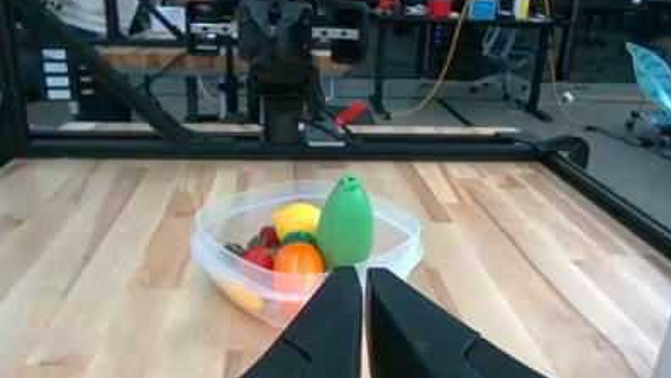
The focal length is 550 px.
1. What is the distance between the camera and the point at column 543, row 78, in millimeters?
Roughly 4656 mm
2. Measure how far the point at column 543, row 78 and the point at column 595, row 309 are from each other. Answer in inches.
Roughly 180.9 in
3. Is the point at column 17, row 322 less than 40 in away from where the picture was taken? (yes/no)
Yes
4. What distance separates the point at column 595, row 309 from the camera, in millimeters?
Roughly 443 mm
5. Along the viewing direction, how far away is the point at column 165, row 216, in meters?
Roughly 0.574 m
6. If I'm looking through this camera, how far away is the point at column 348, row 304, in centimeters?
Roughly 8.7 cm
